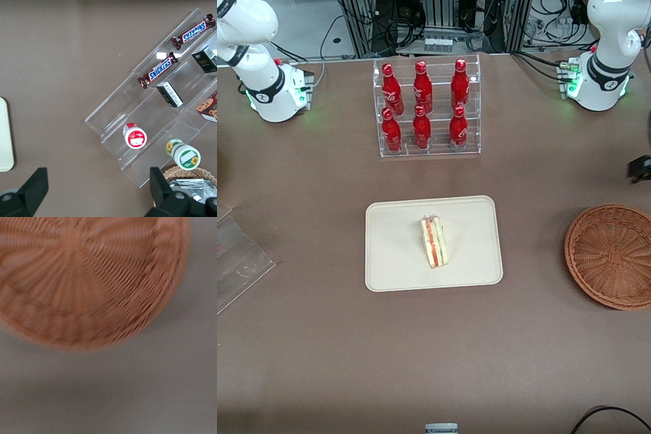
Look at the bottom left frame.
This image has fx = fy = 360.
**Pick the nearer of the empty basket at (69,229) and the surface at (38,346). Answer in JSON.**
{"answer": "empty basket at (69,229)"}

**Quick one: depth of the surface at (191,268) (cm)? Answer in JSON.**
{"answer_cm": 50.3}

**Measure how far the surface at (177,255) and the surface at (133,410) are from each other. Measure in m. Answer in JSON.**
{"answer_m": 0.282}

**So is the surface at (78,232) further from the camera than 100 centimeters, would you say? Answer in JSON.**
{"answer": false}

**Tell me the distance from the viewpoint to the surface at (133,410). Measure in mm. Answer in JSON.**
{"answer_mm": 596}

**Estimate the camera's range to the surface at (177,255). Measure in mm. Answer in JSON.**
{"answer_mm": 441}

